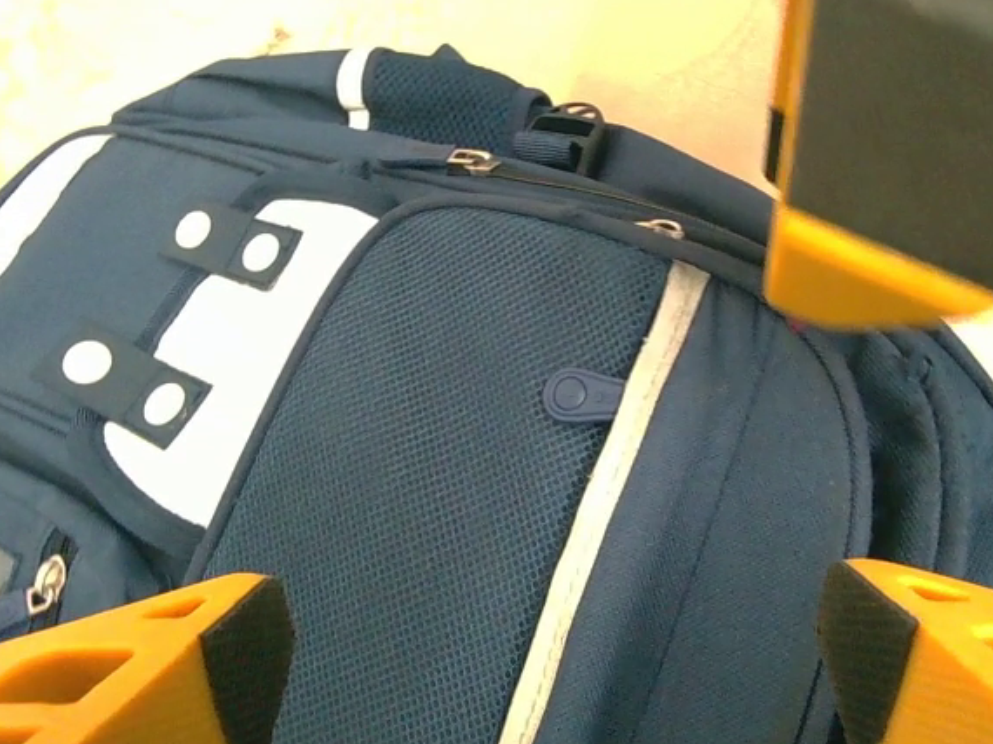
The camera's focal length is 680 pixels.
Which half of the picture would contain the pocket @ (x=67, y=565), left or right, after a flip that keeps the left and right edges where they are? Format: JSON
=> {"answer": "left"}
A scan reads the image's pixels row by row starting from the bottom. Which does it reach first, the black buckle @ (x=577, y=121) or the pocket? Format: JSON
=> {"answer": "the pocket"}
If this image were spun half a turn, would the gripper appear right of the pocket? Format: JSON
=> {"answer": "no"}
Moving your eyes downward from the top of the picture, which do you hit first: the black buckle or the pocket? Format: JSON
=> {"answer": "the black buckle"}
